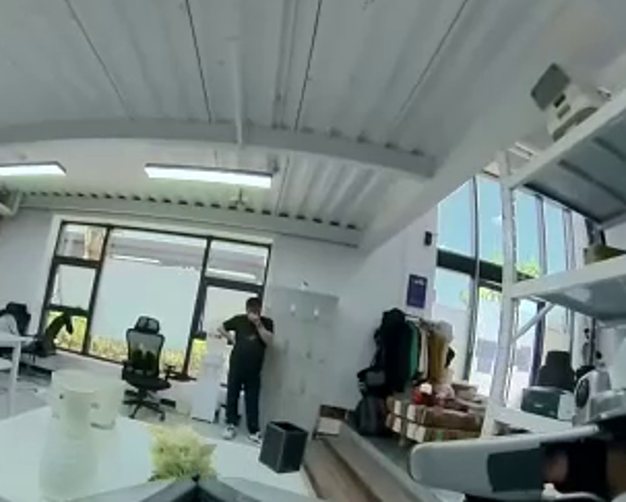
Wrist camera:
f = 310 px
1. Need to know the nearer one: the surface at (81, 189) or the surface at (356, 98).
The surface at (356, 98)
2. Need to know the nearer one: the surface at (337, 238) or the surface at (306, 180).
The surface at (306, 180)
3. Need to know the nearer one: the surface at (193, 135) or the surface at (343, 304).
The surface at (193, 135)
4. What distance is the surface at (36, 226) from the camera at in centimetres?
Approximately 361 centimetres
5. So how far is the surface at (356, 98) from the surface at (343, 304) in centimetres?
Approximately 270 centimetres
